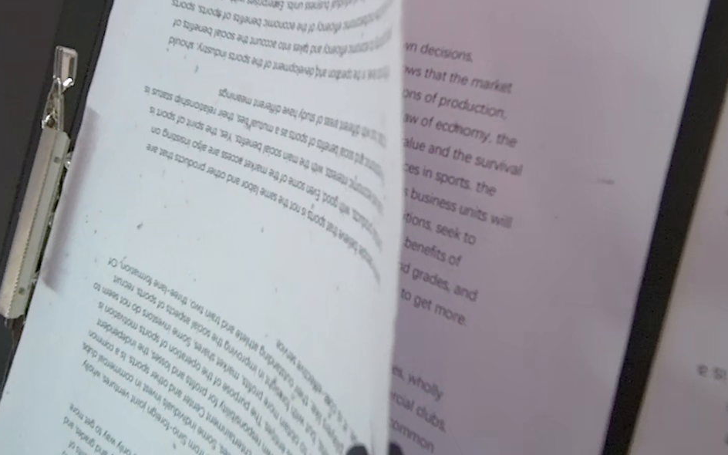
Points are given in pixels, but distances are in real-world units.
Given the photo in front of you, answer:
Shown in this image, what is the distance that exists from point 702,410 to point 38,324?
23.0cm

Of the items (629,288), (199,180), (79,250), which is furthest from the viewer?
(79,250)

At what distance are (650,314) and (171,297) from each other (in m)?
0.149

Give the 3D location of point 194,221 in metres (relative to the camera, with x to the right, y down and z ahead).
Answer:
(-0.059, -0.003, 0.183)

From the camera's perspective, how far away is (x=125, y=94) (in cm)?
20.3

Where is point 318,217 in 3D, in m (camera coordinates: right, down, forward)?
(-0.014, -0.003, 0.159)

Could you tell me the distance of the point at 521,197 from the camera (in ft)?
0.427

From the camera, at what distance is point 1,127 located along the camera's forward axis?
24.6cm

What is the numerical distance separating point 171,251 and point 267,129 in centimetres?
5.5

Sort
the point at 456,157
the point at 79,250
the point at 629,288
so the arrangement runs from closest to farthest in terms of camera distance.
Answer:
the point at 629,288 → the point at 456,157 → the point at 79,250

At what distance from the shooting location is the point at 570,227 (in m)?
0.124

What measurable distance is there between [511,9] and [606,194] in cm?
5.2

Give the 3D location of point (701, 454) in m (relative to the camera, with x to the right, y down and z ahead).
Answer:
(0.074, 0.046, 0.117)

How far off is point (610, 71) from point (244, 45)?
0.118 meters

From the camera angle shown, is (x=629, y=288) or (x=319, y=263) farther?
(x=319, y=263)

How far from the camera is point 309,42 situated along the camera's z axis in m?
0.164

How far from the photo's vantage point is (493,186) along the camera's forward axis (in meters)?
0.134

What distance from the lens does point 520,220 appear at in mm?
130

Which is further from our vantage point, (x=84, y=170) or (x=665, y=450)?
(x=84, y=170)

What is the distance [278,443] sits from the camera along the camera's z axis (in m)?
0.162

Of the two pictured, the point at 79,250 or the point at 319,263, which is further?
the point at 79,250

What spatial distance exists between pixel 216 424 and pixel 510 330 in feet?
0.332

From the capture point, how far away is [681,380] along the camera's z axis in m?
0.119
